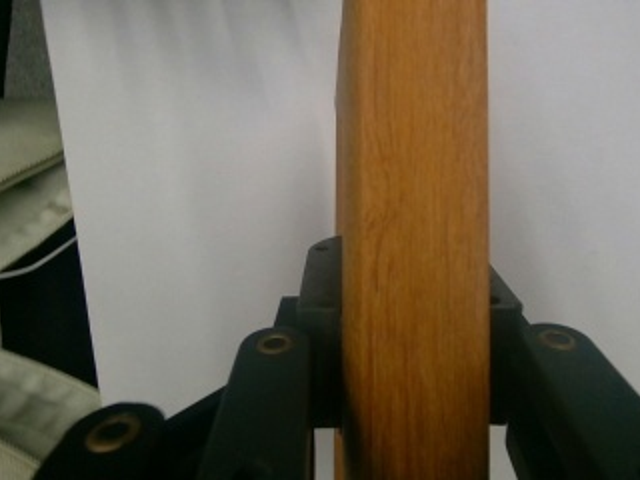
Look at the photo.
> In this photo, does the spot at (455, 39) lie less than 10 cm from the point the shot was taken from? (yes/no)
yes
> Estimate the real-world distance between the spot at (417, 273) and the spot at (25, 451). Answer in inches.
12.7 in
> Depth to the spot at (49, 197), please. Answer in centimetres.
33.1 cm
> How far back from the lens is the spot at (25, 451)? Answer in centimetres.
28.7 cm
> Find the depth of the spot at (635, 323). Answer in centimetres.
21.4 cm
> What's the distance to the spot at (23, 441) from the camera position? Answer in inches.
11.3 in
